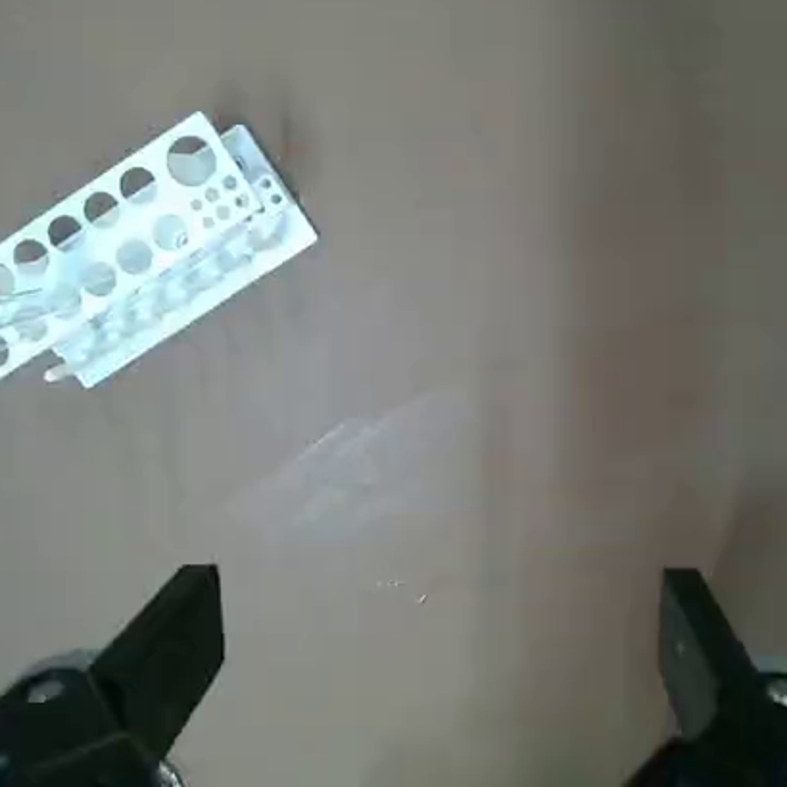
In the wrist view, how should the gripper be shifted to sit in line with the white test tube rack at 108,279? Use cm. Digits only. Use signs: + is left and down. [23.5, -4.7]
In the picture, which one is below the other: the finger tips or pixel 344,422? the finger tips
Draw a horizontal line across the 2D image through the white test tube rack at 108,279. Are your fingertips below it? yes
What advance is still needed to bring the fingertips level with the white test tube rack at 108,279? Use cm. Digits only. 31.7
